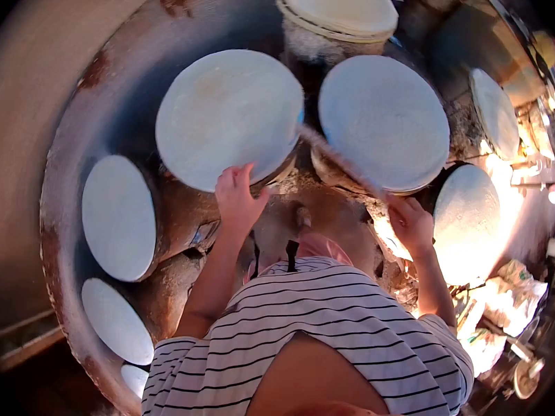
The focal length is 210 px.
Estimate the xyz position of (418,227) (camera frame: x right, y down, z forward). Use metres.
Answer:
(0.261, 0.038, 0.333)

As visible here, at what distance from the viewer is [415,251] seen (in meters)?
0.331

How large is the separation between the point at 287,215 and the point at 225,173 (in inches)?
35.25

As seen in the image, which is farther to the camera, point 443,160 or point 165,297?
point 165,297

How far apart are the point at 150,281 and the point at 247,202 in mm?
556

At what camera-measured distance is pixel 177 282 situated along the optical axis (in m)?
0.785

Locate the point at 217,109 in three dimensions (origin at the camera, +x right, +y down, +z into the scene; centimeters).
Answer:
(-14.0, -23.0, 44.9)

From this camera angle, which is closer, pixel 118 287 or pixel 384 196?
pixel 384 196

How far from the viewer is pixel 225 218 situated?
39.6 centimetres

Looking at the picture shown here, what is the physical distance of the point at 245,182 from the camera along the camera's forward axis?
15.61 inches

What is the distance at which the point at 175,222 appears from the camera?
58.2 cm

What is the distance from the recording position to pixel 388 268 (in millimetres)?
1077

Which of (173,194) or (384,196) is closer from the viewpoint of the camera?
(384,196)

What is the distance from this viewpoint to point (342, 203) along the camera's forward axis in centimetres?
128.6

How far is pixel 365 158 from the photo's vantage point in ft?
1.468

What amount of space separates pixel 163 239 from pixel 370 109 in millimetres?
614

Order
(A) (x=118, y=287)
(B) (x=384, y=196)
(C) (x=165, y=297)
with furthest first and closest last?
(C) (x=165, y=297)
(A) (x=118, y=287)
(B) (x=384, y=196)

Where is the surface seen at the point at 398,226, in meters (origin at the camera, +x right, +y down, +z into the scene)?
(0.237, 0.038, 0.369)

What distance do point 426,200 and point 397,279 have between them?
2.038 feet

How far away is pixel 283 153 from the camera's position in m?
0.450

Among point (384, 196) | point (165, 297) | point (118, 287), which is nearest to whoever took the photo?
point (384, 196)

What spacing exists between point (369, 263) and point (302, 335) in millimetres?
1245

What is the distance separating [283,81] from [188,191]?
0.469 metres
